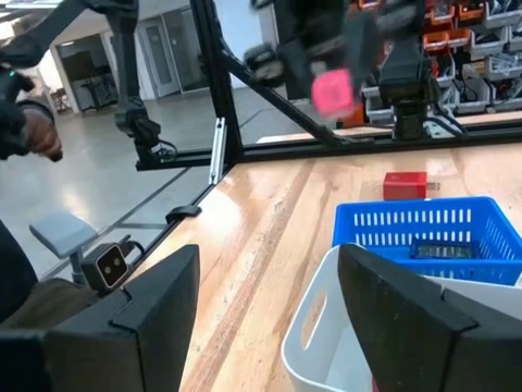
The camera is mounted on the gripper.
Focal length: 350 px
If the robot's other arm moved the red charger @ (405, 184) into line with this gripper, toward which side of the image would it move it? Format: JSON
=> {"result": "left"}
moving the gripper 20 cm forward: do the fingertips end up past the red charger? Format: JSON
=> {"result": false}
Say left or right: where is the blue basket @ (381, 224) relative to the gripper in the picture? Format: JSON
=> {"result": "right"}
